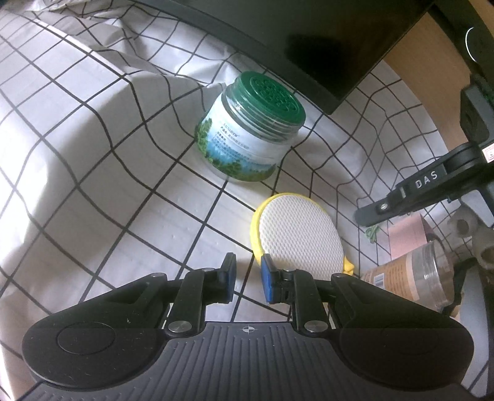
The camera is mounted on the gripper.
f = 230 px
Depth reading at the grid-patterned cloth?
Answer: around 13.1cm
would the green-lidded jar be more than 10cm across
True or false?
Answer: false
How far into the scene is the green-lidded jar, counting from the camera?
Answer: around 16.4cm
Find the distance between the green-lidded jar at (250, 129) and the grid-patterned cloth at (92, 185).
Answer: around 12.0cm
